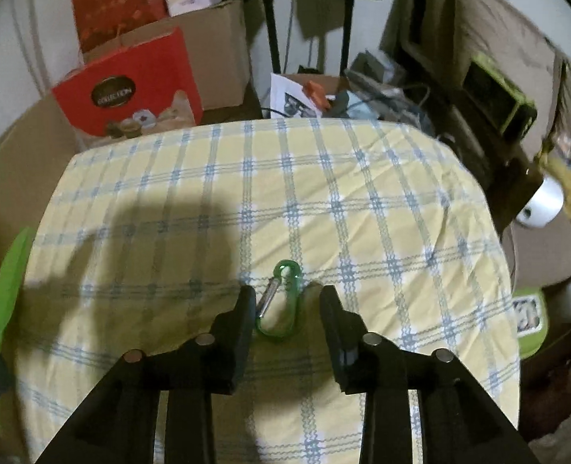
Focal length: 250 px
Q: Can you tell how far the spot at column 294, row 286 is from the camera? (in centimetres) No need to be exact. Spell it out.
A: thirteen centimetres
Q: Can you tell how far the green carabiner at column 280, row 300 is from the camera? (in centimetres) No need to be exact. Spell it out.
A: thirteen centimetres
Q: Can you tell how far the spot at column 479, row 261 is from the camera? (in centimetres) No need to be exact. Spell it out.
A: thirteen centimetres
Q: Can you tell how far the checked cloth at column 333, row 189 is from the camera? (in centimetres) No need to be exact. Spell it out.
A: sixteen centimetres
Q: Can you tell how far the spot at column 163, row 232 is from the camera? (in centimetres) No need to be exact. Spell it out.
A: fifteen centimetres
Q: Can you tell how far the spot at column 203, row 302 is from the camera? (in centimetres) No need to be exact. Spell it out.
A: thirteen centimetres
Q: How far back from the lens is the spot at column 199, row 112? (in centimetres) No need to be exact. Spell it out.
A: fifty centimetres
Q: The spot at column 203, row 146 — depth? (in centimetres) No need to be exact. Spell it out.
A: nineteen centimetres
